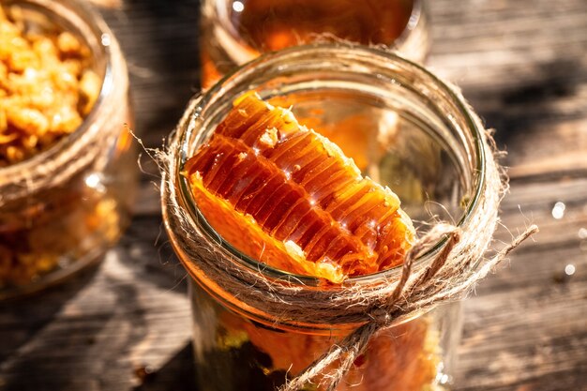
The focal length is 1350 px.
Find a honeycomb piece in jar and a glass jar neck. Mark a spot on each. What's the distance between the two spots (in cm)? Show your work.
Honeycomb piece in jar: pixel (293, 198), depth ≈ 29.1 cm
Glass jar neck: pixel (318, 78), depth ≈ 33.5 cm
Difference in the image plane ≈ 3.0 cm
Depth difference = 33.5 - 29.1 = 4.4 cm
Distance = √(difference in the image plane² + depth difference²) = √(3.0² + 4.4²) = 5.3 cm
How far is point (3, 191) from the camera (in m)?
0.363
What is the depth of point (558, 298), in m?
0.394
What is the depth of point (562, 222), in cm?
40.7
